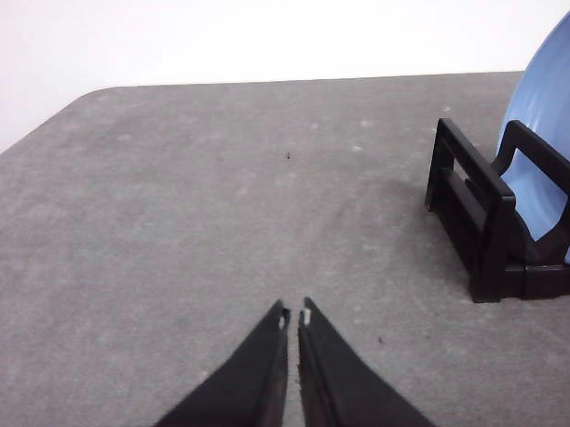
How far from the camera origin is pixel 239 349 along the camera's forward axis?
0.308 feet

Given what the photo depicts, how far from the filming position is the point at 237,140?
0.512 meters

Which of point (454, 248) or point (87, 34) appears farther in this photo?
point (87, 34)

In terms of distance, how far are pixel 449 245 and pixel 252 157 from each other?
23.4cm

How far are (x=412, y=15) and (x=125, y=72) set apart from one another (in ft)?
1.537

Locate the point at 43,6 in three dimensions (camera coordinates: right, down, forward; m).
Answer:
(-0.377, -0.324, 0.665)

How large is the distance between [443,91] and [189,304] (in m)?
0.495

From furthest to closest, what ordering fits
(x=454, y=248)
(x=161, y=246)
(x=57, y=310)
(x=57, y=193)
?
(x=57, y=193) > (x=161, y=246) > (x=454, y=248) > (x=57, y=310)

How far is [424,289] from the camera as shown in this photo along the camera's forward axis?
11.27 inches

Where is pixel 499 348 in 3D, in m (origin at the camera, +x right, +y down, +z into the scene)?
(0.124, 0.078, 0.244)

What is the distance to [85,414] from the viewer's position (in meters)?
0.228

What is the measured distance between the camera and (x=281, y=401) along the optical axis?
0.096 m

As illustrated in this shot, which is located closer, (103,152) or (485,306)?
(485,306)

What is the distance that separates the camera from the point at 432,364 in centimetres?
23.8

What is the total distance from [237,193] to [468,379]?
0.839ft

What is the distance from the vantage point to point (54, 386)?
243mm

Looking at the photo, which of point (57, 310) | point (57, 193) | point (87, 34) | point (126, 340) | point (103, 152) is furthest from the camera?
point (87, 34)

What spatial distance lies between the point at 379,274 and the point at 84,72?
644 mm

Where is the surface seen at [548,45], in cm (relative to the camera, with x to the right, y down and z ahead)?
(21.1, -13.5, 33.5)

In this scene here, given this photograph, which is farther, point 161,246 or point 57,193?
point 57,193

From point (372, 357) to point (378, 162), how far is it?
245 millimetres

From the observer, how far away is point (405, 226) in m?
0.347

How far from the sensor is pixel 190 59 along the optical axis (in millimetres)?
695
